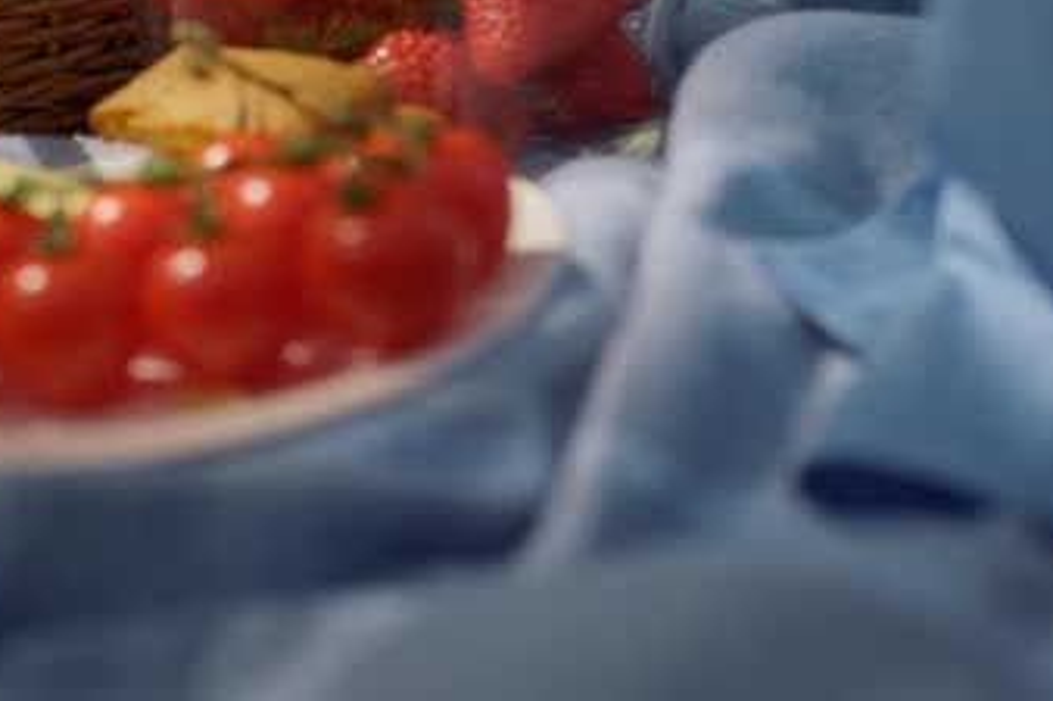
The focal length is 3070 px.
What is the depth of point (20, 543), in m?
0.718
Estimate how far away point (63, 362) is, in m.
0.746
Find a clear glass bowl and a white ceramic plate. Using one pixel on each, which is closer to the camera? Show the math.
Clear glass bowl: pixel (453, 4), depth ≈ 92.1 cm
White ceramic plate: pixel (138, 437), depth ≈ 73.9 cm
Compare the depths: 73.9 < 92.1
Closer to the camera: white ceramic plate
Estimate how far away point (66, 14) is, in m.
1.050
